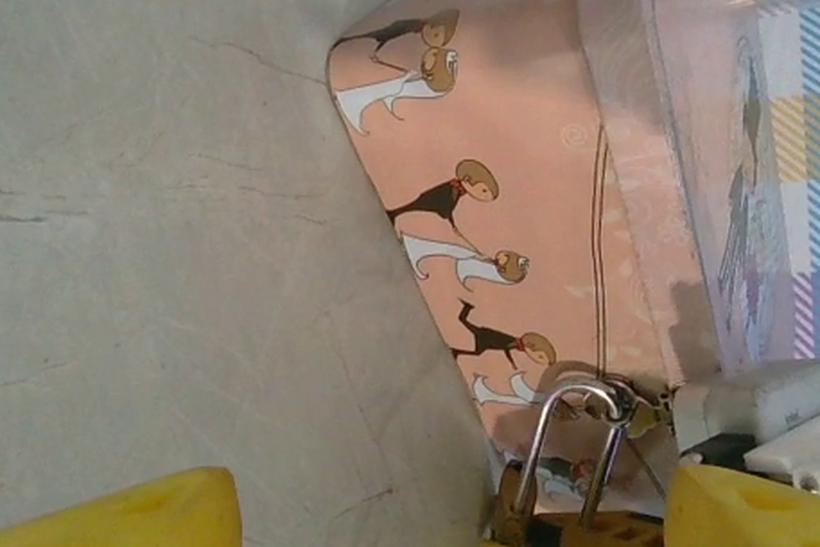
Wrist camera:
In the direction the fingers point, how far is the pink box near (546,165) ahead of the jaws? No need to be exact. 3 in
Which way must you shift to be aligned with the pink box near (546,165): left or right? right
